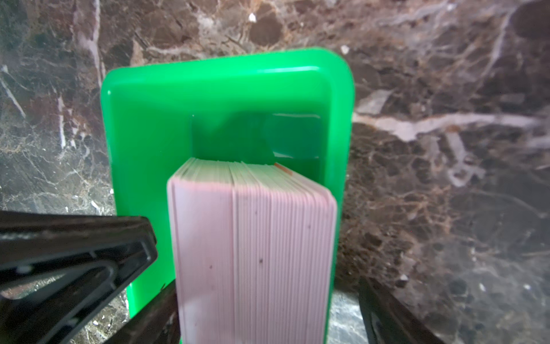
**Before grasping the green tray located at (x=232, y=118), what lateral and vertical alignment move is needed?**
left 23 mm, up 68 mm

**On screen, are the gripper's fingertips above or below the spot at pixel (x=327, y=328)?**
above

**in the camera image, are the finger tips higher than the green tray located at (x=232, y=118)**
no

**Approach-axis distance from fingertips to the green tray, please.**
43 mm

